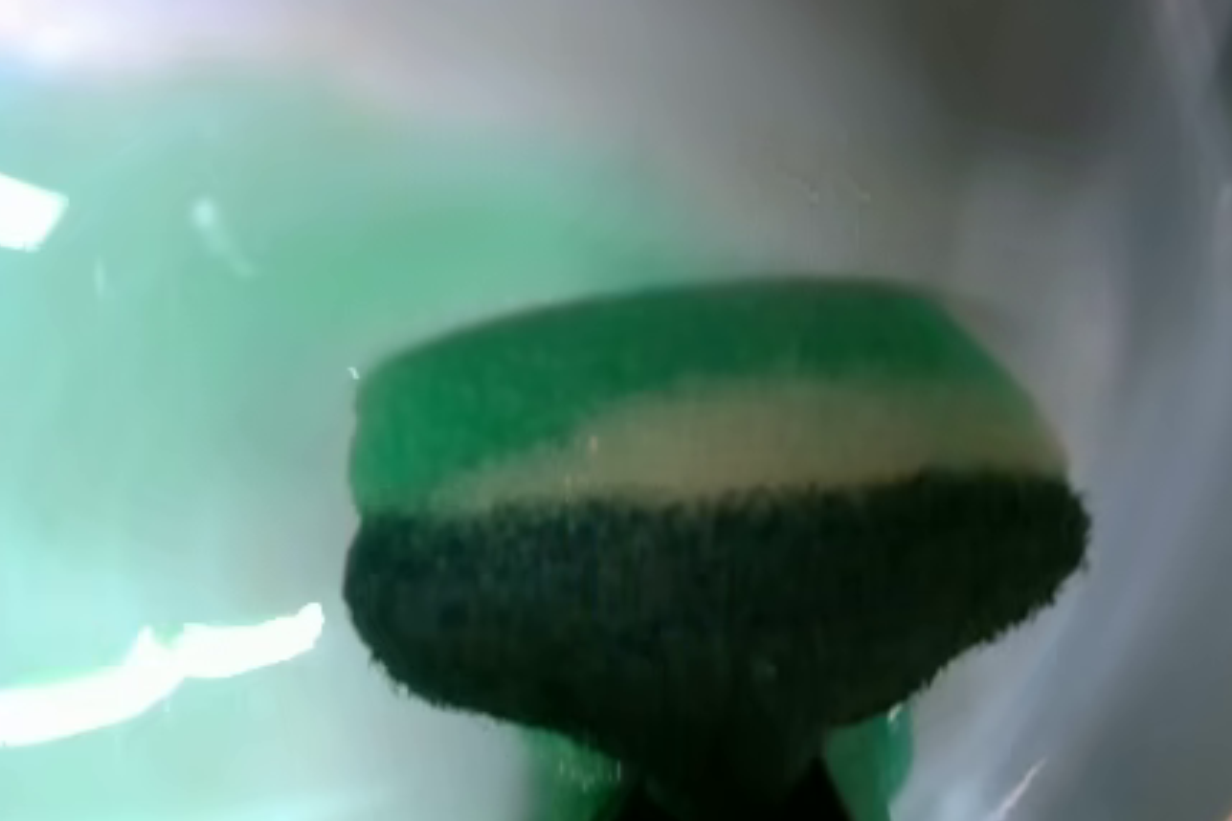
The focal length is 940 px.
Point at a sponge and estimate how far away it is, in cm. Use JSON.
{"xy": [719, 506], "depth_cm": 7.4}
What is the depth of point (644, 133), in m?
0.077
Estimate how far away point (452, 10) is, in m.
0.069
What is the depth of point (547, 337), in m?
0.079
